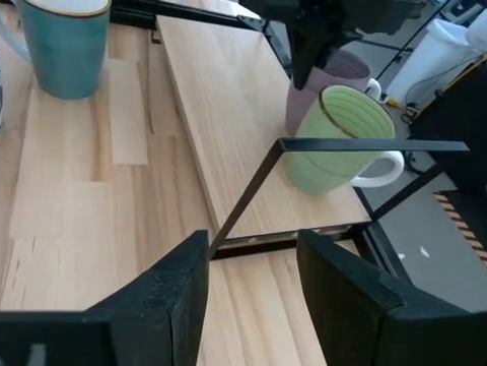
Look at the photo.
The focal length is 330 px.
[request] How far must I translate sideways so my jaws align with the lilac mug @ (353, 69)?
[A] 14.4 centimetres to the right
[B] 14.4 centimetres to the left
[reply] A
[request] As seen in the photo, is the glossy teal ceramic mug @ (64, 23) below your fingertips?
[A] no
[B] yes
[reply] A
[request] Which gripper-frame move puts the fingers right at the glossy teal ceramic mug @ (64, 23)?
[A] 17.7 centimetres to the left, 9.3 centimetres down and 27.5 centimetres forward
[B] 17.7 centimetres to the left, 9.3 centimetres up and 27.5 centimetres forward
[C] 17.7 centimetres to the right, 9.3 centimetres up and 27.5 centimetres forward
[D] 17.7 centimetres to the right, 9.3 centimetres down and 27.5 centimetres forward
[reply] B
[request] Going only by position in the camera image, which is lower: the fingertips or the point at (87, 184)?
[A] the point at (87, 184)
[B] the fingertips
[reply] B
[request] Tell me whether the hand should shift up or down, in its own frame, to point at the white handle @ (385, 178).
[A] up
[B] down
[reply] B
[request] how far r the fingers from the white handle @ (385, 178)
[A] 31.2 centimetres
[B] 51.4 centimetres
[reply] A
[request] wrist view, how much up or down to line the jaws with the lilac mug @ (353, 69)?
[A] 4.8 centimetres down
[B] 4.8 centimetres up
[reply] B
